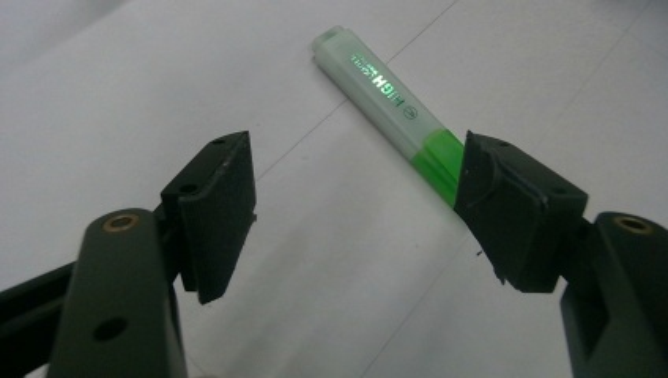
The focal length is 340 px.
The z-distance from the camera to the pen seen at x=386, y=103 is 166 mm.
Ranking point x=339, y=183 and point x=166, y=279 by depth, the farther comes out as point x=339, y=183.
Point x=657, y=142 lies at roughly 186 mm from the camera.
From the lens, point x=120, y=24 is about 184 mm away.
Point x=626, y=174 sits 176 mm from the camera.
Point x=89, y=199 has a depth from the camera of 152 mm.
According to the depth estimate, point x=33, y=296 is 64 mm from the camera.
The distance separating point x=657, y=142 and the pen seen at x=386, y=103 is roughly 154 mm.
